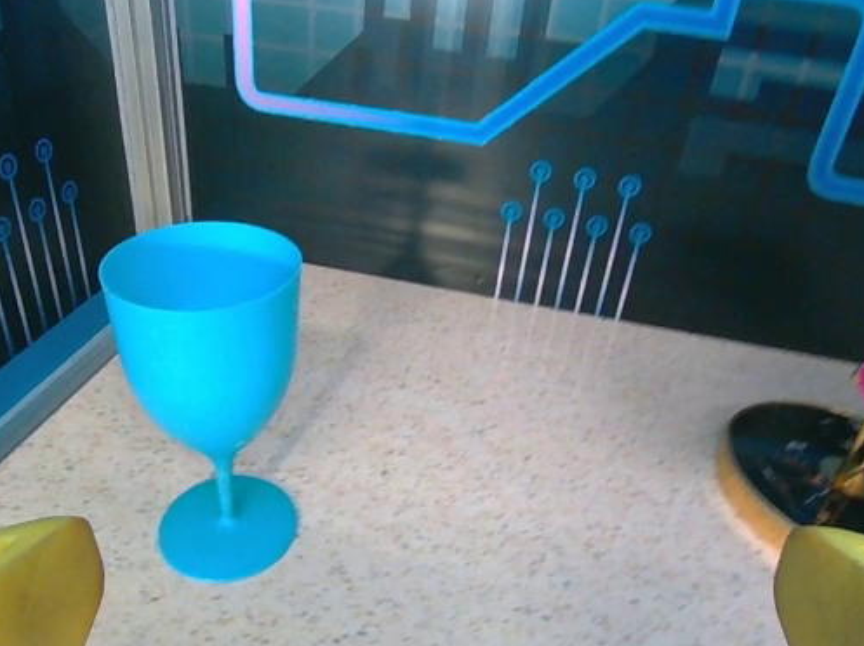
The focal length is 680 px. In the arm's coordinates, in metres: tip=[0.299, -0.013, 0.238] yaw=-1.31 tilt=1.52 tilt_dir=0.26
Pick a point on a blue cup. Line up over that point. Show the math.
Blue cup: at (206, 351)
Spot straight below the gripper: below the image
Offset right in the image ≈ -0.082 m
Offset up in the image ≈ 0.157 m
Image right, in the arm's axes = (cos(yaw), sin(yaw)) = (cos(-1.31), sin(-1.31)) = (0.258, -0.966)
Image up, in the arm's axes = (-sin(yaw), cos(yaw)) = (0.966, 0.258)
Move = offset right · image right + offset up · image up = -0.082 · (0.258, -0.966) + 0.157 · (0.966, 0.258) = (0.131, 0.120) m
New position = tip + move = (0.299, -0.013) + (0.131, 0.120) = (0.430, 0.107) m
Length of the move = √(0.131² + 0.120²) = 0.178 m
Lined up already (within 0.02 m)? 0.178 ≥ 0.02, so no
